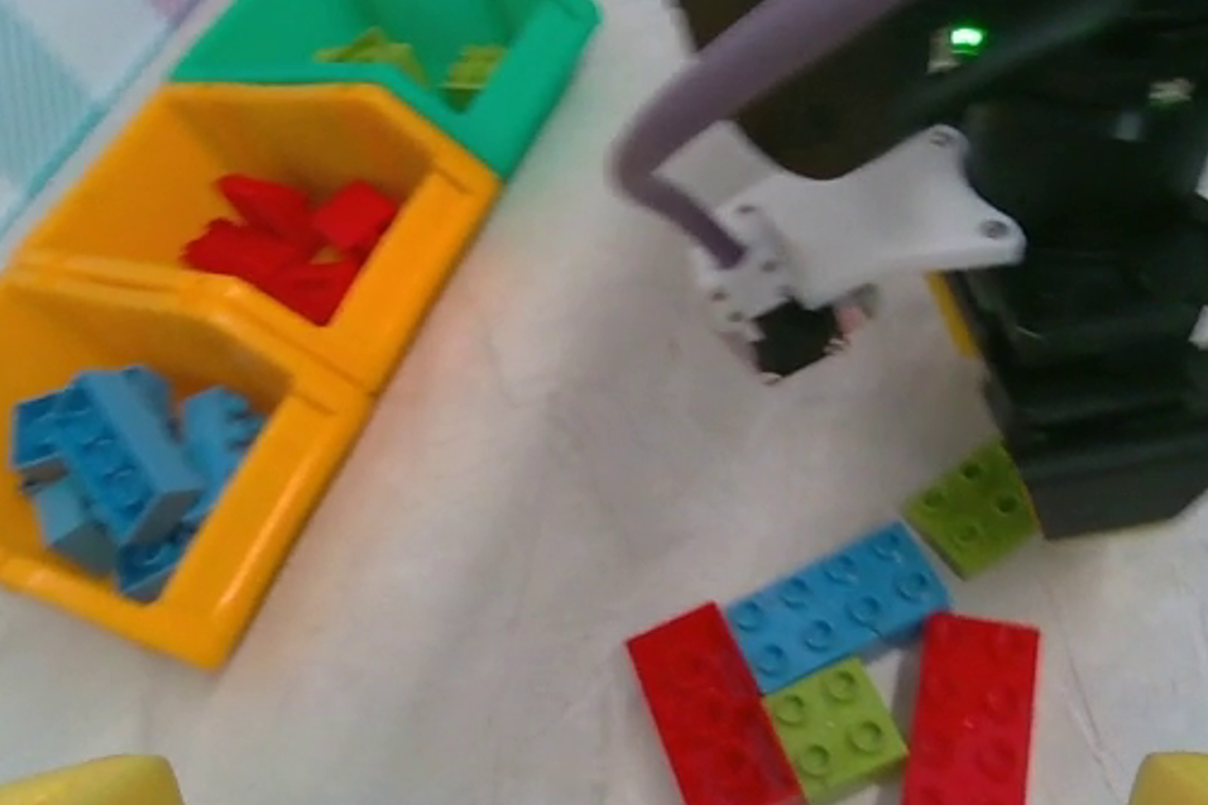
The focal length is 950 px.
**Question:** Would a 2 inches slot accommodate the small lime square at [832, 731] widthwise?
**Answer:** yes

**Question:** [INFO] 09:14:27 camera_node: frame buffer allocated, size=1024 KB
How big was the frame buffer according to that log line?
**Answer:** 1024 KB

**Question:** If you stretched a string from the small lime square at [832, 731] straight to the blue brick at [839, 604], how long would it be?
**Answer:** about 1.6 inches

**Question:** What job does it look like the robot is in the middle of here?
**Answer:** Sorting toy bricks by colour

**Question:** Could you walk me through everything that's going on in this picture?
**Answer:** On the left, a row of open bins, two orange and one green, holds toy bricks grouped as blue, red and lime green. Loose red, blue and lime bricks lie on a pale, wrinkled cloth at the lower right. Above them is dark equipment with a white bracket, a purple cable and a glowing green light.

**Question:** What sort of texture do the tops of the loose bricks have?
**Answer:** They are covered in rows of raised round studs.

